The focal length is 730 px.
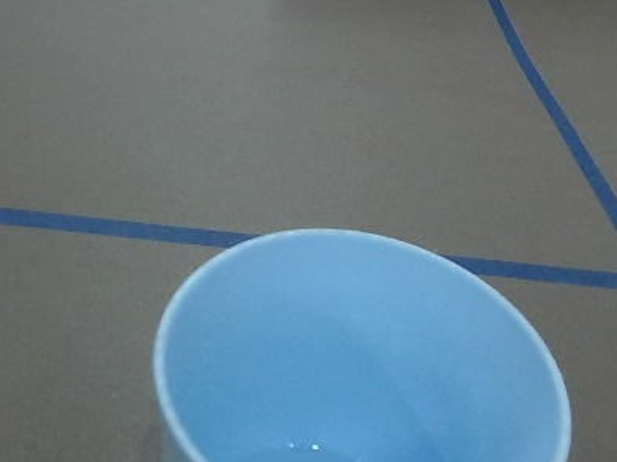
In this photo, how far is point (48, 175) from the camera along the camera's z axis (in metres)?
0.307

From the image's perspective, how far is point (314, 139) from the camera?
0.364 metres

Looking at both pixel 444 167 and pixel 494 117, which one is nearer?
pixel 444 167

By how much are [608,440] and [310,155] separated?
0.586ft

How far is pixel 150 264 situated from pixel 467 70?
26.8 cm

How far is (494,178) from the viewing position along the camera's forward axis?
0.358m

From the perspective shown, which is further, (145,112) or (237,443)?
(145,112)

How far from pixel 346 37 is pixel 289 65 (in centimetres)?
6.5

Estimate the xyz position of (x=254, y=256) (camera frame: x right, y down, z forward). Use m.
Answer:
(-0.012, 0.006, 0.160)

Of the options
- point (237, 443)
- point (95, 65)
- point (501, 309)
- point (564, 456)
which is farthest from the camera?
point (95, 65)

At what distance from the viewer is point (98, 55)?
40.3 centimetres

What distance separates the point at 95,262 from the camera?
0.269m

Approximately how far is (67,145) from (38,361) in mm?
130

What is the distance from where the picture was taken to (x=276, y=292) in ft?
0.552

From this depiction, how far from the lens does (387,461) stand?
0.192m

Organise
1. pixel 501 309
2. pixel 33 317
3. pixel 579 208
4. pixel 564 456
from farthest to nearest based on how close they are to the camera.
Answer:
pixel 579 208
pixel 33 317
pixel 501 309
pixel 564 456

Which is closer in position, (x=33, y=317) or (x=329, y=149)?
(x=33, y=317)

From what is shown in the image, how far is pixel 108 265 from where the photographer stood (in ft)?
0.880

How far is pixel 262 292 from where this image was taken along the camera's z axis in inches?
6.54

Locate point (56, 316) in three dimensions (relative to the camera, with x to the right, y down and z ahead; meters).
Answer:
(-0.086, 0.029, 0.244)

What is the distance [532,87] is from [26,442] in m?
0.360

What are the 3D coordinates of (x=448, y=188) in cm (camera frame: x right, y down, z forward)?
(6.6, -2.0, 34.5)

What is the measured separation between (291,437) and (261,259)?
61 mm
